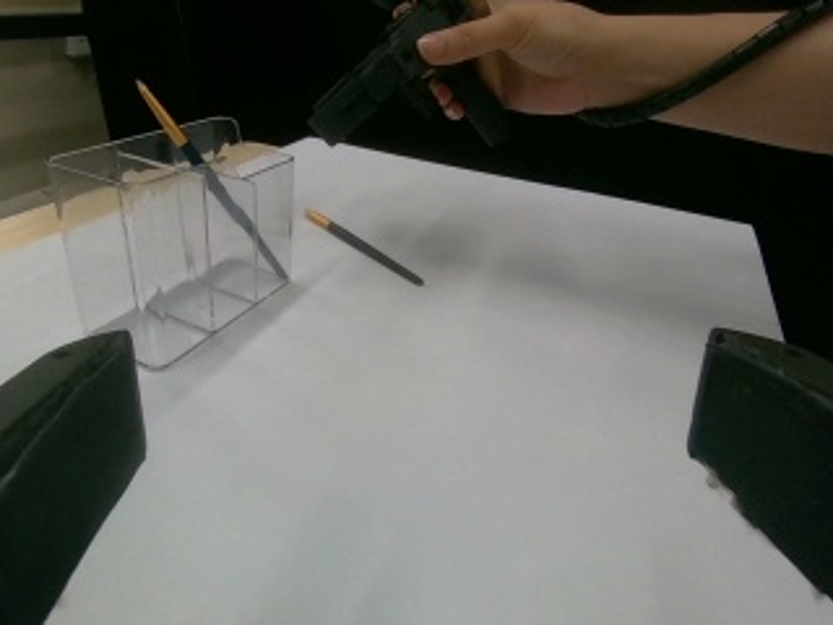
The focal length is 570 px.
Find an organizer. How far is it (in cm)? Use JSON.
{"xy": [178, 227], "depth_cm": 27.3}
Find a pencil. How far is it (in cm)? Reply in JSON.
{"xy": [326, 225], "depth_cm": 46.6}
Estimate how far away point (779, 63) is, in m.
0.303
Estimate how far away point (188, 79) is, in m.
1.381
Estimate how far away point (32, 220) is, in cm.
49.3
